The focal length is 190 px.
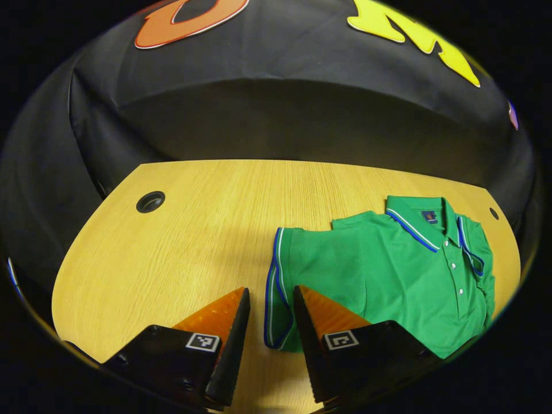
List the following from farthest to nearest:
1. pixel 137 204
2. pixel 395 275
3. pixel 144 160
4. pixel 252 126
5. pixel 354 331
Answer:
pixel 144 160 → pixel 252 126 → pixel 137 204 → pixel 395 275 → pixel 354 331

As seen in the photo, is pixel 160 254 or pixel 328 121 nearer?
pixel 160 254

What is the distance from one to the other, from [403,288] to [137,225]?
345 millimetres

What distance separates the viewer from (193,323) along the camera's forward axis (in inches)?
3.14

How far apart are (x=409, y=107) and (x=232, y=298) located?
394 mm

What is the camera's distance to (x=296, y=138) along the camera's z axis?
0.299 meters

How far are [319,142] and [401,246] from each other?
23.1 cm

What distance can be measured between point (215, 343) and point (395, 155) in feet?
1.334

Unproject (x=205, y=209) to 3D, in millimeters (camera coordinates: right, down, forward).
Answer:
(-94, 4, 234)

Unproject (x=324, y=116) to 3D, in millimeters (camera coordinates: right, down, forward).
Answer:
(79, -168, 259)

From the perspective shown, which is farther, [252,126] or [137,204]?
[252,126]

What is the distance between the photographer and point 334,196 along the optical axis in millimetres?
261

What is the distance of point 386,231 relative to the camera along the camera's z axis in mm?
204

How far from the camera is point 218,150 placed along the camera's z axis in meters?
0.323

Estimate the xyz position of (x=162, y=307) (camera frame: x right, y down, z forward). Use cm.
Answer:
(-11.0, 11.1, 12.7)

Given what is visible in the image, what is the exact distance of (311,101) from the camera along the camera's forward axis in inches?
9.46

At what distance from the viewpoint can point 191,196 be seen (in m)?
0.254

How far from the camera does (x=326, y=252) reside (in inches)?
7.22

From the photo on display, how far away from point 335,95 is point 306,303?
30.5 centimetres

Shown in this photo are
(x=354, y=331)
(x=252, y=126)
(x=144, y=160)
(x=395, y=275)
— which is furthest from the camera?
(x=144, y=160)

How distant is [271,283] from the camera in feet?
0.521

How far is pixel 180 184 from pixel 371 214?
298mm
